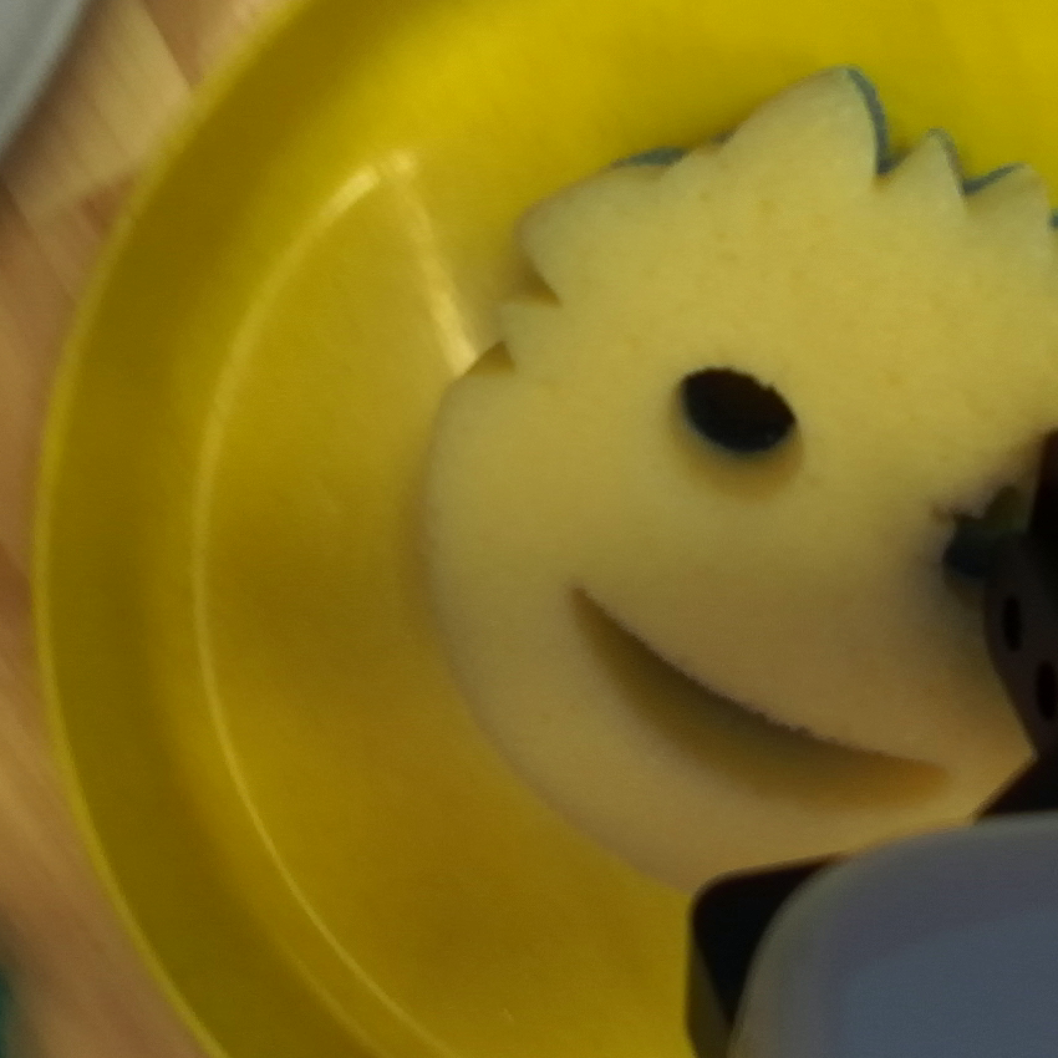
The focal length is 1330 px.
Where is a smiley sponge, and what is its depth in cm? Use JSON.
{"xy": [810, 342], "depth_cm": 15.5}
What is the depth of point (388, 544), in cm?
21.3
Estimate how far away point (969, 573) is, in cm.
16.0
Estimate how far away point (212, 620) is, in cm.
22.0
